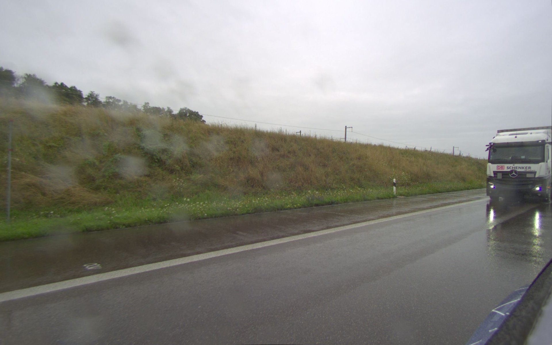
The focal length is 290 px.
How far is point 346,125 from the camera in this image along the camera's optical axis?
55580 mm

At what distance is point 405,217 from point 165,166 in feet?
33.3

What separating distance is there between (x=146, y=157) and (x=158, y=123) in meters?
3.51

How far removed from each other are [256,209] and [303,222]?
370 inches

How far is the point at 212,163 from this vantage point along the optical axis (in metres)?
14.8

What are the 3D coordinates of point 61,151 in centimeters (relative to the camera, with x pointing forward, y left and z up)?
(1098, 810, 67)

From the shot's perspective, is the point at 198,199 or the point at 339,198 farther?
the point at 339,198

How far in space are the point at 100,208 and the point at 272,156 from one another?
10.8 metres

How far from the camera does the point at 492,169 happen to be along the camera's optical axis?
15.6 meters

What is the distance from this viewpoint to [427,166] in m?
32.3

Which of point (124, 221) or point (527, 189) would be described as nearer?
point (124, 221)

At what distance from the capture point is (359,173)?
838 inches

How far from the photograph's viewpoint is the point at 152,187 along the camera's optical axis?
37.9 feet

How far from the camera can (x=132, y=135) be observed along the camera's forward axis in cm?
1384

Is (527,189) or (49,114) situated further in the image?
(527,189)

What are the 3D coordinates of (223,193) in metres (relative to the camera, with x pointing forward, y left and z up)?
(13.18, 2.24, -1.09)

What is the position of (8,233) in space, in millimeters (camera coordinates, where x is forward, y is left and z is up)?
(6080, 5615, -1320)

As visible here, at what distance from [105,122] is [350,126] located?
4775 centimetres

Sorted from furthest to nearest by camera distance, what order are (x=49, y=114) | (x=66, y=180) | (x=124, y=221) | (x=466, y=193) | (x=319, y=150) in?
(x=466, y=193) → (x=319, y=150) → (x=49, y=114) → (x=66, y=180) → (x=124, y=221)

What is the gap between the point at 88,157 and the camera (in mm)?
11204

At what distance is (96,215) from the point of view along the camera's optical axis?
7.82m

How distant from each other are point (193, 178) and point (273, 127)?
33.9 ft

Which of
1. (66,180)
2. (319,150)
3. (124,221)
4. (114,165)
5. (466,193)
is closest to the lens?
(124,221)
